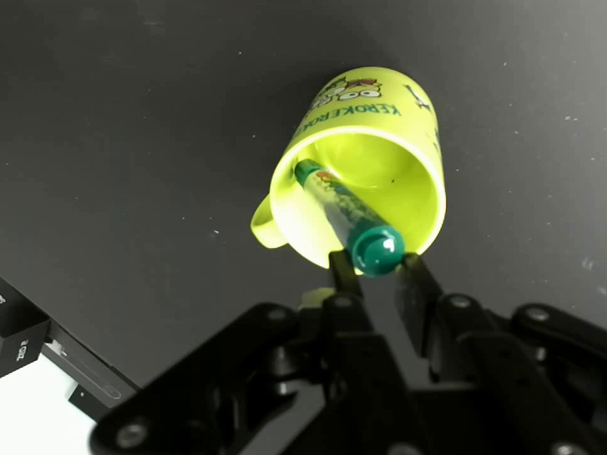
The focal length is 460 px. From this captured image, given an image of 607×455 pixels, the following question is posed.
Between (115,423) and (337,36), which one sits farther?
(337,36)

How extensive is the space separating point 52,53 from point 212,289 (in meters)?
0.227

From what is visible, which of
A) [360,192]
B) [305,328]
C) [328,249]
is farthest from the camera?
[360,192]

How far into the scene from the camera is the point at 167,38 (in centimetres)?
30.0

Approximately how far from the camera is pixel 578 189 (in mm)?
303

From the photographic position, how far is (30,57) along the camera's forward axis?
32.8 cm

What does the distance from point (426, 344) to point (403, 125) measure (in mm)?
110

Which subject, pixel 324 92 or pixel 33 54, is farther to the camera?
pixel 33 54

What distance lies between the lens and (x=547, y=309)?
12.2 cm

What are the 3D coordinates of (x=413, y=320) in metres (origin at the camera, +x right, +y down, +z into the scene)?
(0.036, 0.030, 0.150)

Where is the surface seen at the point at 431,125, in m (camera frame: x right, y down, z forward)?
(0.068, -0.054, 0.248)

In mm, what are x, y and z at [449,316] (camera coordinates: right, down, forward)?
(38, 24, 123)

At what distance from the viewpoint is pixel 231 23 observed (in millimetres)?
286

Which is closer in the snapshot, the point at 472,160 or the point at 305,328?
the point at 305,328

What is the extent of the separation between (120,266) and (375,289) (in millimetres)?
239

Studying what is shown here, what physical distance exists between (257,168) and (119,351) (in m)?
0.309

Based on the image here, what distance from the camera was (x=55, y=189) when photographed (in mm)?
397

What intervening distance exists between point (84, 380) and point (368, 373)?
88.0cm

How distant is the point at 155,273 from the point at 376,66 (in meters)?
0.276

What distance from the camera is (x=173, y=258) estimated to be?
0.416 metres

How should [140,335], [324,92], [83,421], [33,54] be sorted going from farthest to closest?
[83,421]
[140,335]
[33,54]
[324,92]

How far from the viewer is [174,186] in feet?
1.210

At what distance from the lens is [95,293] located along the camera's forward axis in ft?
1.535
